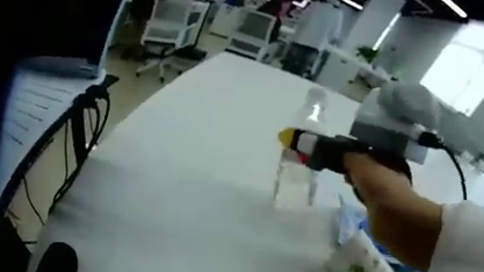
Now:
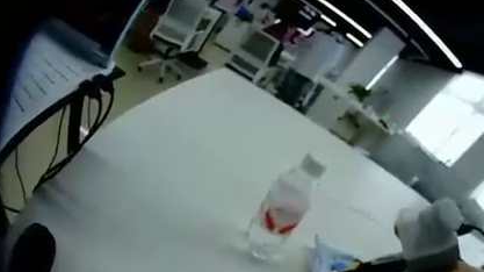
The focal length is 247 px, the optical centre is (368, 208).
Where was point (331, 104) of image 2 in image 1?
[340, 68]
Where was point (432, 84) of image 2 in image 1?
[439, 36]
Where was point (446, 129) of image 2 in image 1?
[460, 80]
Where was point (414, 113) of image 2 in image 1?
[426, 67]
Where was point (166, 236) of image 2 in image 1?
[188, 221]
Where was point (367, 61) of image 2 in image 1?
[369, 21]
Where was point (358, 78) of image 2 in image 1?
[363, 40]
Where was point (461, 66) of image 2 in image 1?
[466, 16]
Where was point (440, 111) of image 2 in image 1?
[452, 62]
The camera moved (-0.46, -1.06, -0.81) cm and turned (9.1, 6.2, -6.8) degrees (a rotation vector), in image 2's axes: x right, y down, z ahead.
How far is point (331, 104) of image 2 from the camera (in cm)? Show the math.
Same point in image 1: (340, 68)
Lens distortion: too large to triangulate
Depth by eye ~ 302.1 cm
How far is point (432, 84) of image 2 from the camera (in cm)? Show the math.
Same point in image 1: (439, 36)
Lens distortion: too large to triangulate
Depth by eye ~ 465.2 cm
